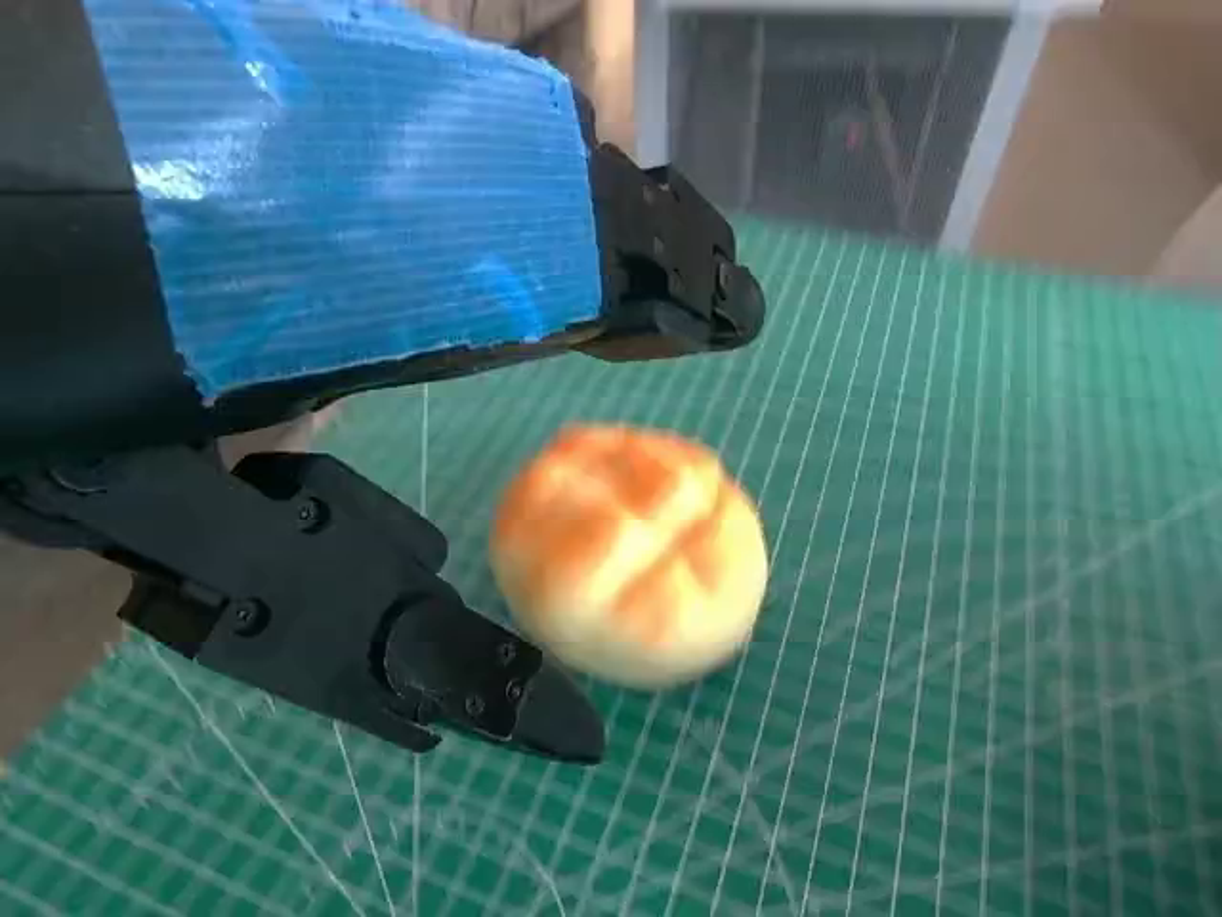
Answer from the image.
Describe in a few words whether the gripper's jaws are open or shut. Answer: Open, with a gap between them
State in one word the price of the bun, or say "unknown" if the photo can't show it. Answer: Unknown
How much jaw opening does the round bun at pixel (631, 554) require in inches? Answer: approx. 3.1 inches
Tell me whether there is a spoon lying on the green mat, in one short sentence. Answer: No, there is no spoon on the green mat.
